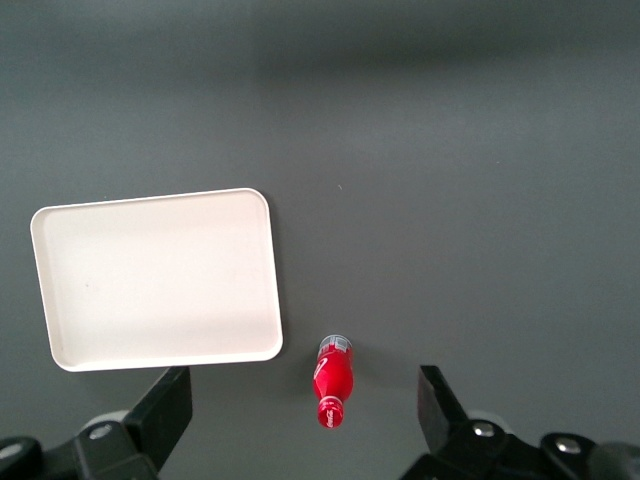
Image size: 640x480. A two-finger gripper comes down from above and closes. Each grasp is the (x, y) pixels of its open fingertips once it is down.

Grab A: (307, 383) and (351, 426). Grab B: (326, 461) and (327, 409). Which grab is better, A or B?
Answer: A

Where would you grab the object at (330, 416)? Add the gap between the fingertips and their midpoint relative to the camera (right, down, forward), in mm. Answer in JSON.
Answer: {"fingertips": [[310, 396], [352, 398]], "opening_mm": 48, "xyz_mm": [8, 182, 445]}

